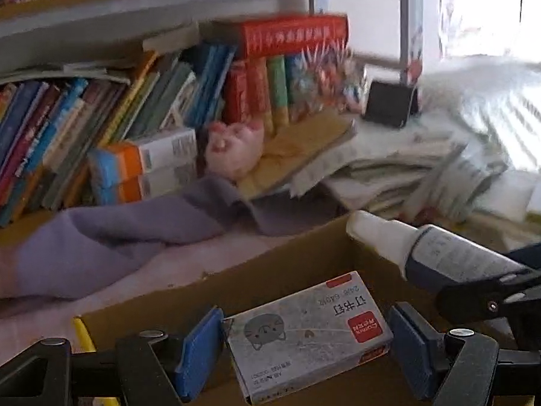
the small staple box near column 307, row 340 longest visible dimension	5.2 cm
